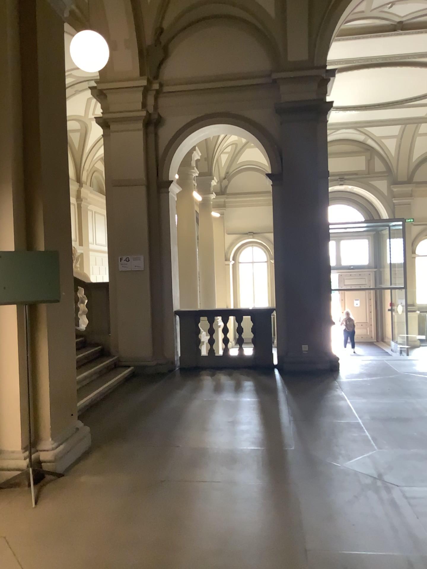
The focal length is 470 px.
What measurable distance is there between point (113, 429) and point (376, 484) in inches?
101

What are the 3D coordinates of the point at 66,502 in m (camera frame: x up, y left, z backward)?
(-1.56, 1.01, -3.29)

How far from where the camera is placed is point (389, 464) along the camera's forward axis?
12.3 ft

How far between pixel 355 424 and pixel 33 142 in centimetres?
395

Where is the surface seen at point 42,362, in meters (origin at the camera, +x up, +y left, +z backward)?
(-0.67, 1.36, -3.77)

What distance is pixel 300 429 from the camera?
4617 mm

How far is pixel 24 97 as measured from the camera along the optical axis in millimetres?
3826

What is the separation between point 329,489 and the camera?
3379 millimetres

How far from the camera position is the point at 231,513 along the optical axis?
10.1 feet

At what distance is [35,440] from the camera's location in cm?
381

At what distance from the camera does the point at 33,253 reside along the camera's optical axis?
144 inches

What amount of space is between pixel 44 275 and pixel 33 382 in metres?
0.87

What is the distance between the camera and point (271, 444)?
4.25 meters

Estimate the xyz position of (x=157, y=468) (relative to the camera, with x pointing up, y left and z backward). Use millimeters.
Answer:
(-1537, 440, -3807)

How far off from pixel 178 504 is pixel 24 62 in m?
3.59

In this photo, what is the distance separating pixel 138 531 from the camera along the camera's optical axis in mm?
2904
